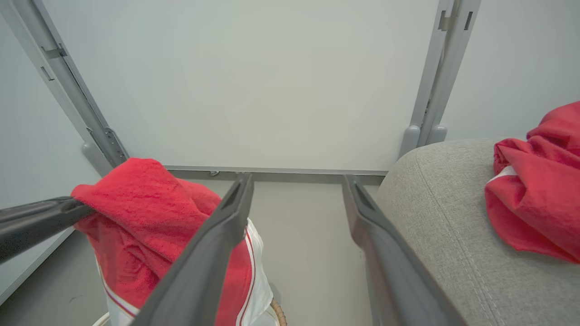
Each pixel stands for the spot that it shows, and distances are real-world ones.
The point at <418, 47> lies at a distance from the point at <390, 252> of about 56.9 centimetres.
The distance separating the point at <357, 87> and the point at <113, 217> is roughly 54.7 centimetres.
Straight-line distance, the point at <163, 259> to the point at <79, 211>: 7.1 centimetres.
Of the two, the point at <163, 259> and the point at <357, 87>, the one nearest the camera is the point at <163, 259>.
